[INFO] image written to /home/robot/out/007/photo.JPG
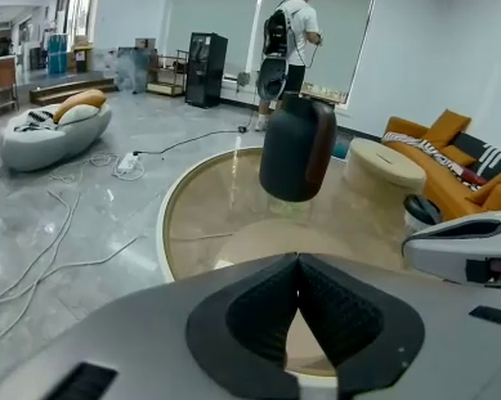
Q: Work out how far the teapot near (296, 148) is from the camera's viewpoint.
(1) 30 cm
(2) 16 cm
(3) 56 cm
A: (1) 30 cm
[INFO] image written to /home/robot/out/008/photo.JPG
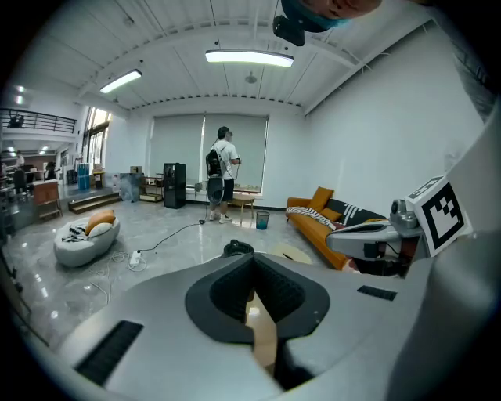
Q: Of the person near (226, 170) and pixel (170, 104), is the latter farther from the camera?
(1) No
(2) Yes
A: (2) Yes
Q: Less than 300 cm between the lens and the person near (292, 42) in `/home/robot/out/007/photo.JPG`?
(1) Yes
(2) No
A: (1) Yes
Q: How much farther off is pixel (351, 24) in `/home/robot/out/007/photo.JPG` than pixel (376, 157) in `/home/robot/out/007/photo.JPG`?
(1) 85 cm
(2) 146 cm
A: (2) 146 cm
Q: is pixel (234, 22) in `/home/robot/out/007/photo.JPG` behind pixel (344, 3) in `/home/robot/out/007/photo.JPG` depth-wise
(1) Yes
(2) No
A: (1) Yes
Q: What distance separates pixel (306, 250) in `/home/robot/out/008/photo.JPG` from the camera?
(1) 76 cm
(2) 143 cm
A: (2) 143 cm
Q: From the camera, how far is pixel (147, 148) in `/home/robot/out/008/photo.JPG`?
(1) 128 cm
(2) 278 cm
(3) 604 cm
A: (2) 278 cm
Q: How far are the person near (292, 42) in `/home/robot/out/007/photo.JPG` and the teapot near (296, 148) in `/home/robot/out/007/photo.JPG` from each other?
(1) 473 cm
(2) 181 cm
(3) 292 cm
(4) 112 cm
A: (2) 181 cm
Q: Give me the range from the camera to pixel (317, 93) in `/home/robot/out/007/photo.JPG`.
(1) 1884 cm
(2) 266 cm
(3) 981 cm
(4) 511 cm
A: (2) 266 cm
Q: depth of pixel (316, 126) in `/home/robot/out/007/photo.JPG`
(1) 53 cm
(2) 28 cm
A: (2) 28 cm
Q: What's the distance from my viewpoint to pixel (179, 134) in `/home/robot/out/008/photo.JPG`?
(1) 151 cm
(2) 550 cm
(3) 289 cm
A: (3) 289 cm
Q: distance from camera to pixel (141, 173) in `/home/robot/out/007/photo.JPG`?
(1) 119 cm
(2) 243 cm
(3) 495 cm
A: (1) 119 cm
